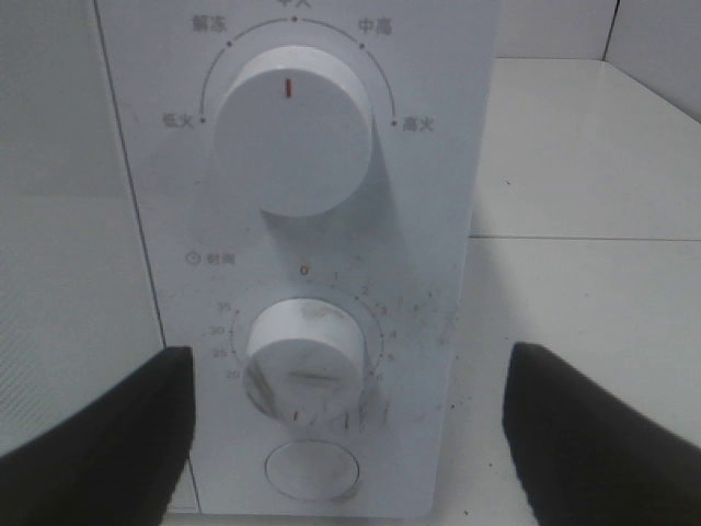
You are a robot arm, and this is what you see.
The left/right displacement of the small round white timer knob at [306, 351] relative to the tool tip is 12 millimeters left.
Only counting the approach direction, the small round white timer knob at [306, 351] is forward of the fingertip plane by 33 millimeters.
